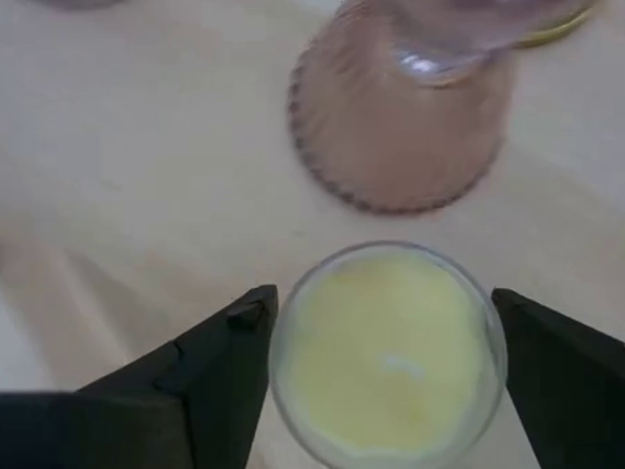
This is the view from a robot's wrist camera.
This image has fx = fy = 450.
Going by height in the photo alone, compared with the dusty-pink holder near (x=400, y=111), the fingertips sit lower.
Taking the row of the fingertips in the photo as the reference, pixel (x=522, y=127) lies above it.
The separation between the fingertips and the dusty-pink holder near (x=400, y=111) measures 2.5 in.
